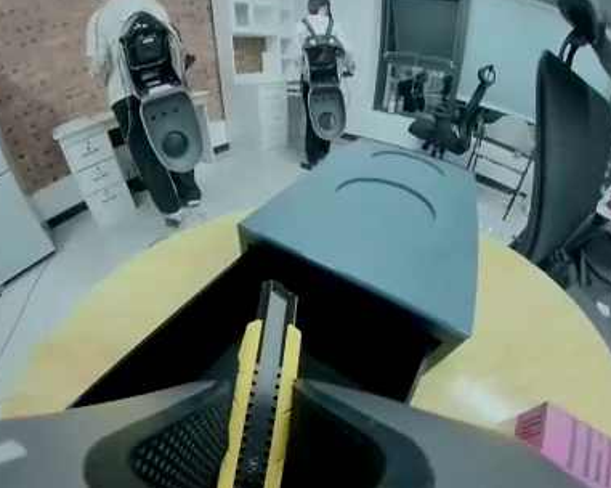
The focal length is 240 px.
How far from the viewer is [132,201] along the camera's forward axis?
5.268 ft

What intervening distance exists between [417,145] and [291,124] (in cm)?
149.0

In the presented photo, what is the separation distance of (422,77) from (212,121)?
2449mm

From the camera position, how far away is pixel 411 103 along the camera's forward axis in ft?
8.804

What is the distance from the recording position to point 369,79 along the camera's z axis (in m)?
2.638

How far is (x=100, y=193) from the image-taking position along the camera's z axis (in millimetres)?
1365

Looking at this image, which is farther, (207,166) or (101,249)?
(207,166)

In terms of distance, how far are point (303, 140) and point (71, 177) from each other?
235.6cm

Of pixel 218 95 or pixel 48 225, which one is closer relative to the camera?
pixel 48 225

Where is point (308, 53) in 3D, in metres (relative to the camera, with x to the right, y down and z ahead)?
(0.074, -1.526, 1.707)

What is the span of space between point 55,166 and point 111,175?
0.675 metres

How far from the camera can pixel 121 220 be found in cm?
154.2

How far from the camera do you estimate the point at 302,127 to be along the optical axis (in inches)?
103.04

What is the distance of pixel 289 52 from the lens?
252.9 cm

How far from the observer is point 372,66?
2.541 m

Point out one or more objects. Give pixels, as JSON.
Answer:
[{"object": "yellow-and-black utility knife", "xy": [252, 447]}, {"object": "box lid", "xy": [374, 233]}]

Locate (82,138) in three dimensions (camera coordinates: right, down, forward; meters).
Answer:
(-1.406, -0.728, 1.114)

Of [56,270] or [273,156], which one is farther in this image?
[273,156]
